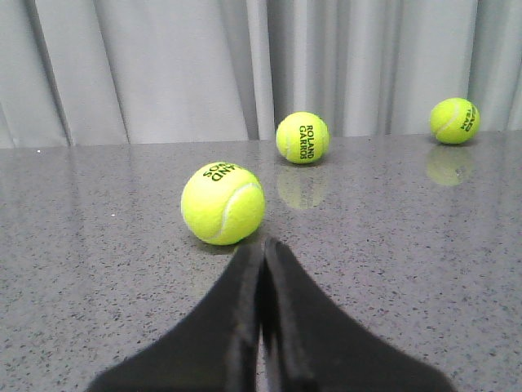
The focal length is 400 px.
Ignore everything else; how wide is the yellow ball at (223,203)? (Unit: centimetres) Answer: approx. 6.8 cm
